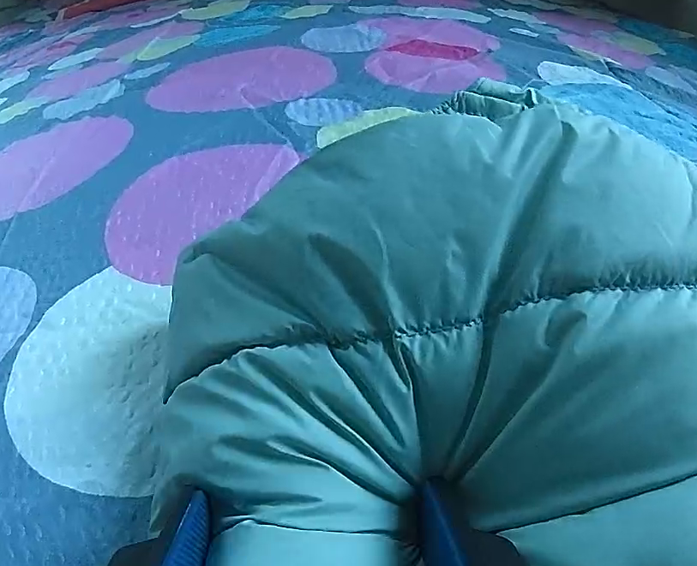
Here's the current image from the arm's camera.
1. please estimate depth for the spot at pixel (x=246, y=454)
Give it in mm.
roughly 107 mm
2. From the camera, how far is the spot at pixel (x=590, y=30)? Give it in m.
roughly 0.612 m
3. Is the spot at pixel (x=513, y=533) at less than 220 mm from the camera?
yes
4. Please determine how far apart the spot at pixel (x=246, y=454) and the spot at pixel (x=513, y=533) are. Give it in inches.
roughly 2.4 in
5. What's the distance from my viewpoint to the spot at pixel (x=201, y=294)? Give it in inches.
roughly 5.0 in
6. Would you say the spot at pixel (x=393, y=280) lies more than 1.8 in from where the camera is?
yes
